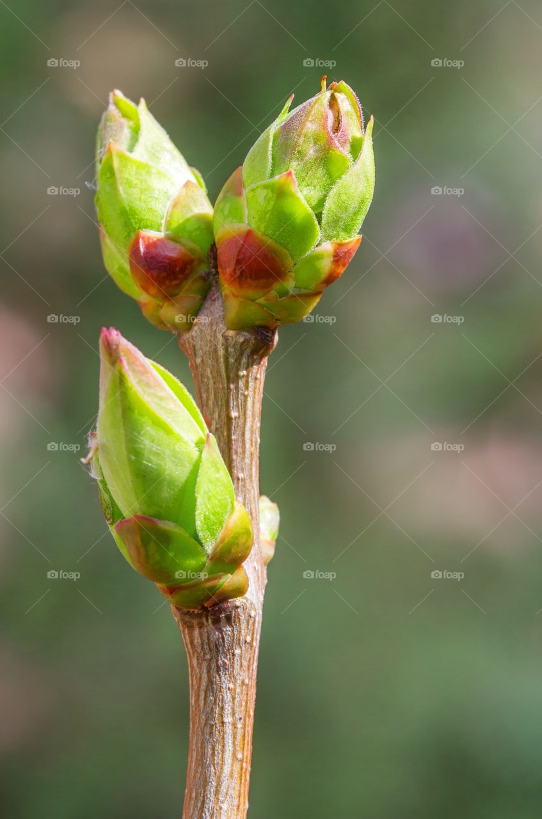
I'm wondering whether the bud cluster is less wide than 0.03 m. Yes.
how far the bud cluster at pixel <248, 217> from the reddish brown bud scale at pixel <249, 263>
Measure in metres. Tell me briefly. It's about 0.002 m.
